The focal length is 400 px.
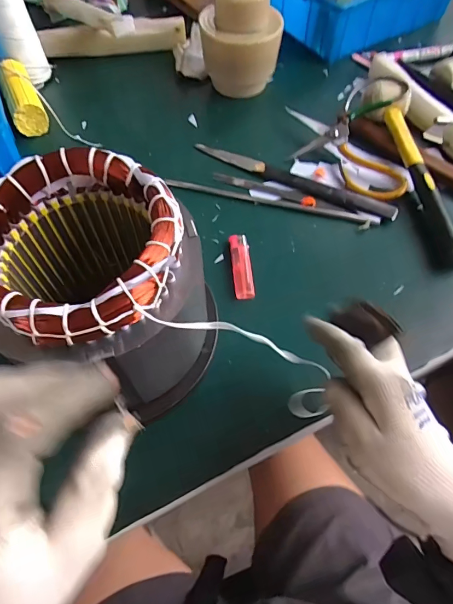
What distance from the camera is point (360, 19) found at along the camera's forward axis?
611 millimetres

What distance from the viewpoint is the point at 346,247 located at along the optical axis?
459mm

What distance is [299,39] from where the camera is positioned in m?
0.670

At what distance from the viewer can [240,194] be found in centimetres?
49.4

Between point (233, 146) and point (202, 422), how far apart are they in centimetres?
38.1

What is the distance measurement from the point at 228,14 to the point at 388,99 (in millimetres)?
235

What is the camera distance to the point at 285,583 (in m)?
0.456

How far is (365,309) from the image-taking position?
0.312 m

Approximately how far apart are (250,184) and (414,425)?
1.149ft

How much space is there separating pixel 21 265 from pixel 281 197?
0.316 meters

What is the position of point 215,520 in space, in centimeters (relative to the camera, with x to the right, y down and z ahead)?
(-2.8, 54.4, 99.2)

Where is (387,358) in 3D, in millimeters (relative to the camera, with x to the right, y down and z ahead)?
(117, 41, 289)

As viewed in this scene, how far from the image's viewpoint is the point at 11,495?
14.8cm

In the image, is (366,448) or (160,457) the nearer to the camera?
(366,448)

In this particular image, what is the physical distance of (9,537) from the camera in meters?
0.150

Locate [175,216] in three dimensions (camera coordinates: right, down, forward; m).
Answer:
(-0.031, -0.053, 0.246)

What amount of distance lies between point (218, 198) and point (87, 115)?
0.846 ft

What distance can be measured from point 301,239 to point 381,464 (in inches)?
10.84

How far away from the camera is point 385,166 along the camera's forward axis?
50.0 cm

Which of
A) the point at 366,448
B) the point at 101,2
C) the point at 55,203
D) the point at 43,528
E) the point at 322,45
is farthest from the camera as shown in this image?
the point at 101,2

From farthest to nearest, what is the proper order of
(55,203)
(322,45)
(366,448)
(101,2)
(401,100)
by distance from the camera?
1. (101,2)
2. (322,45)
3. (401,100)
4. (55,203)
5. (366,448)

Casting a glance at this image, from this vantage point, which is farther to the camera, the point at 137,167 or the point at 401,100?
the point at 401,100

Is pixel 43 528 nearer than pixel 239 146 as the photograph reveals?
Yes
